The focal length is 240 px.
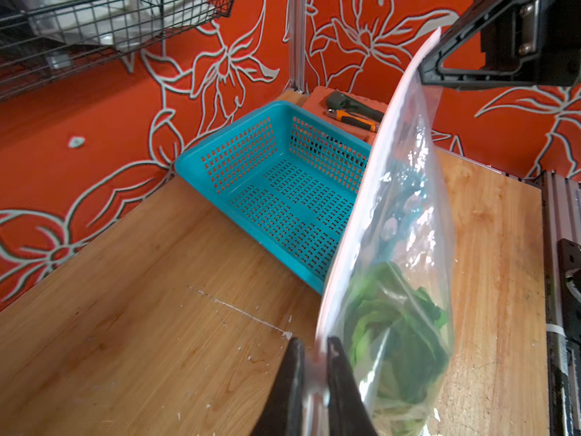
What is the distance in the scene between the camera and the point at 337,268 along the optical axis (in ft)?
0.337

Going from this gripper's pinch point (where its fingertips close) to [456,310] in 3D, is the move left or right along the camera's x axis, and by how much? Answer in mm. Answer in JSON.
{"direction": "right", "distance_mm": 257}

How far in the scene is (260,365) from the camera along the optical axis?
0.337m

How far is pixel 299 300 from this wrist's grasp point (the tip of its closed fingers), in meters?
0.295

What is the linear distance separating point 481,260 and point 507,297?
66 mm

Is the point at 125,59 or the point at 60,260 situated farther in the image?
the point at 60,260

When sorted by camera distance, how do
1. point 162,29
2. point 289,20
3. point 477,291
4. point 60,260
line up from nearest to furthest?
point 162,29 < point 477,291 < point 60,260 < point 289,20

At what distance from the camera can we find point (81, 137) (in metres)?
0.387

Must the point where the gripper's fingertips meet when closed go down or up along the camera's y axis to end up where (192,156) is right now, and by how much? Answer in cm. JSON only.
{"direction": "up", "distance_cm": 14.0}

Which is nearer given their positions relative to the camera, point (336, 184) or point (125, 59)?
point (125, 59)

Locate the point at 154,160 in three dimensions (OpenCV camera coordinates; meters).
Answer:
(-0.260, -0.106, 0.499)

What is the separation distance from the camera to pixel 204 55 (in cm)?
49.3

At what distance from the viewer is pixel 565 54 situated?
14.1 cm

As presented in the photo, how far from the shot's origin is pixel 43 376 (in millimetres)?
339

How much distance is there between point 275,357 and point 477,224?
1.464 ft

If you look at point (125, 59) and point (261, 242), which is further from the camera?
point (125, 59)

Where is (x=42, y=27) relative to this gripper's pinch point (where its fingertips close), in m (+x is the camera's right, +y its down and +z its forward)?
(-0.187, -0.176, 0.095)

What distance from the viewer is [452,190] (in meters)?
0.511

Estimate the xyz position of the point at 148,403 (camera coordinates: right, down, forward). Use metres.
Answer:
(-0.169, 0.209, 0.320)

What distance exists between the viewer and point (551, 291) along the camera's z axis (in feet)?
1.250

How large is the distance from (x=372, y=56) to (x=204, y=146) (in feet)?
1.653

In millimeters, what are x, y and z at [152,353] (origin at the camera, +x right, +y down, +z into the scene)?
(-181, 168, 350)

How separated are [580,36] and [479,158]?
59.5 cm

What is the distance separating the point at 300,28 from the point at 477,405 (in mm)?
835

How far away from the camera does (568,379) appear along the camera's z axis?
31.6 centimetres

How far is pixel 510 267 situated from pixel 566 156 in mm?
351

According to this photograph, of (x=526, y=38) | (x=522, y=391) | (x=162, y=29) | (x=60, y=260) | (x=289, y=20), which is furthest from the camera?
(x=289, y=20)
